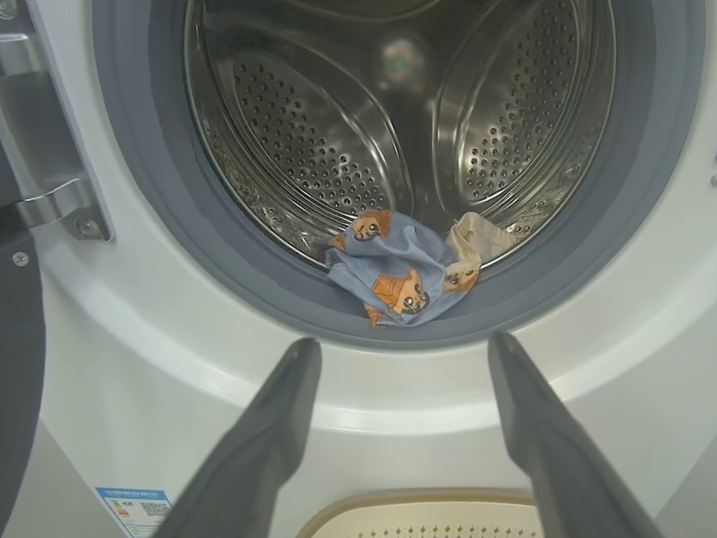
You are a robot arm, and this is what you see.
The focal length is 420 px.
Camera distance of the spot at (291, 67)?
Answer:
approx. 57.7 centimeters
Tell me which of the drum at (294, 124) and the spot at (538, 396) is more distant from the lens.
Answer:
the drum at (294, 124)
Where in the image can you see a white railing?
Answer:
white railing not visible
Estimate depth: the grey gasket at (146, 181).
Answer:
approx. 27.8 centimeters
